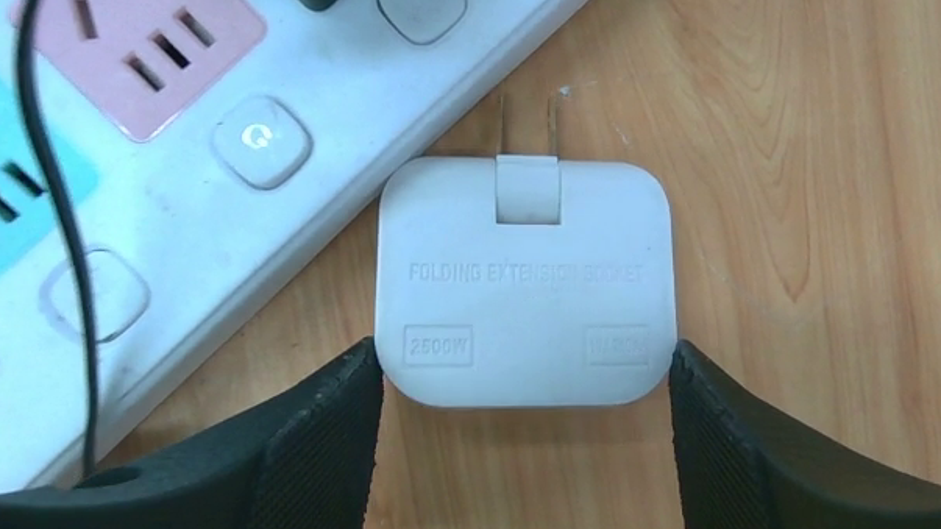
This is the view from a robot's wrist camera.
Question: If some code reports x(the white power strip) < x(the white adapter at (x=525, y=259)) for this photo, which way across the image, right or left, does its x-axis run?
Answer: Right.

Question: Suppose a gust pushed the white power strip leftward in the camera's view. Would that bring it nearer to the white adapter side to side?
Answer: No.

